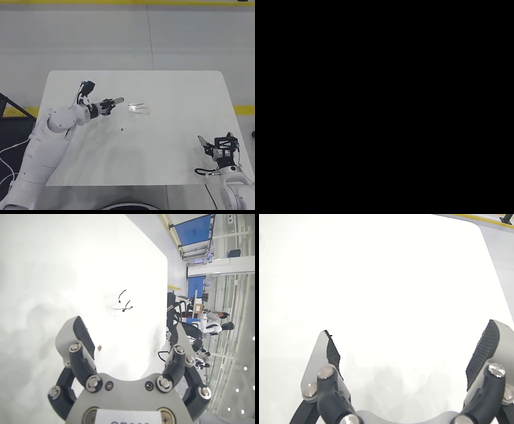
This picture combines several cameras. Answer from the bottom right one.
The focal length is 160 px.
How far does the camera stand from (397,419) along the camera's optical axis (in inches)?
6.64

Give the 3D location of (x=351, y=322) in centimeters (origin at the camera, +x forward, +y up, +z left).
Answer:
(22.8, -0.5, 4.9)

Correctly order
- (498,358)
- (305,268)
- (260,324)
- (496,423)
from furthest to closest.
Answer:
(305,268) > (260,324) > (496,423) > (498,358)

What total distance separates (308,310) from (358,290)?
0.076m

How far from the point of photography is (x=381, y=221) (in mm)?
360

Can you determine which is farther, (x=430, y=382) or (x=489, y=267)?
(x=489, y=267)

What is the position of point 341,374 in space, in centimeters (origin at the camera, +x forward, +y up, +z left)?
(19.4, -6.5, 5.2)

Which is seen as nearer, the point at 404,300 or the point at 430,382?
the point at 430,382

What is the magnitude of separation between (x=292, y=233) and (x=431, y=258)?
0.951ft

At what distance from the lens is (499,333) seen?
78 millimetres

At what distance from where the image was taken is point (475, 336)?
21.2 cm

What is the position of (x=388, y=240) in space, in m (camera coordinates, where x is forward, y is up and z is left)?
(0.324, 0.166, -0.002)

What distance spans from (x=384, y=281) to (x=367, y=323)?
0.272ft

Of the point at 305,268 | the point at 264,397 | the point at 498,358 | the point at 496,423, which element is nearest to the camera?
the point at 498,358

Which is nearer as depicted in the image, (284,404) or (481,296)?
(284,404)

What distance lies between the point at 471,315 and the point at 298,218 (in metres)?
0.424

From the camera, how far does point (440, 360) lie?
0.198 m

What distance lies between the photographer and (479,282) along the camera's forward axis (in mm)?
264

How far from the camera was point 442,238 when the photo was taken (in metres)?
0.330

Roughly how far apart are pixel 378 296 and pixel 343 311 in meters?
0.057

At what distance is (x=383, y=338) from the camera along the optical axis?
0.214m

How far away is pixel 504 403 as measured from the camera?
0.069 metres

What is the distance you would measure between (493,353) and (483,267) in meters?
0.281
